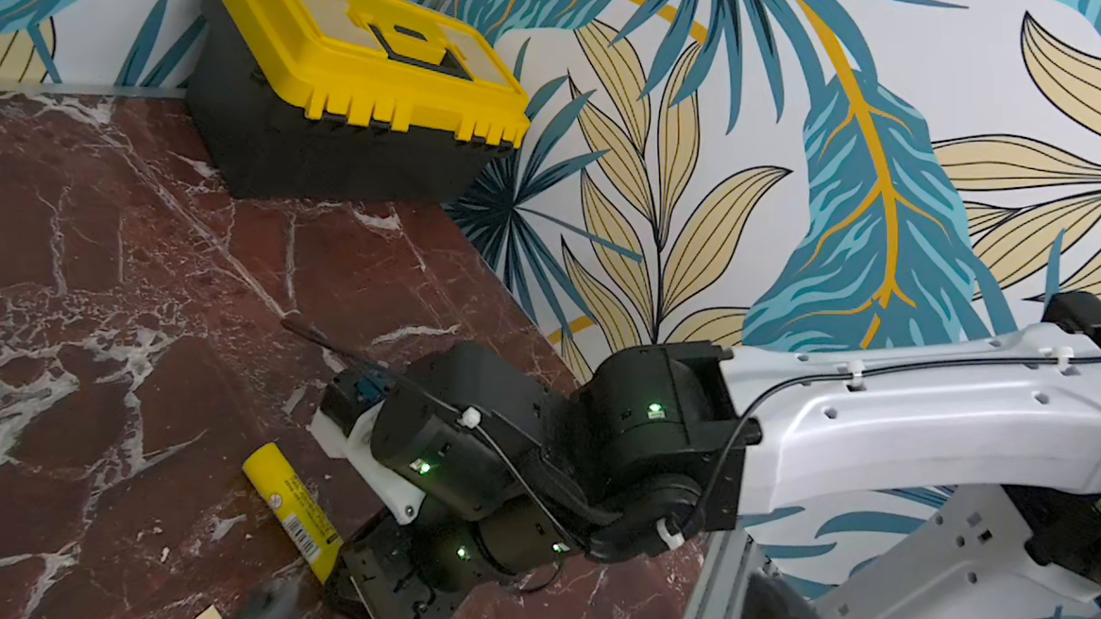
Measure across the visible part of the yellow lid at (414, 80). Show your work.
True span ≈ 35.7 cm
Endpoints: (229, 10), (528, 123)
Span in pixels = √((528 - 229)² + (123 - 10)²) = 320 px
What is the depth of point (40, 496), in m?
0.37
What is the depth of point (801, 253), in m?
0.71
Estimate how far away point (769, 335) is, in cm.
74.8
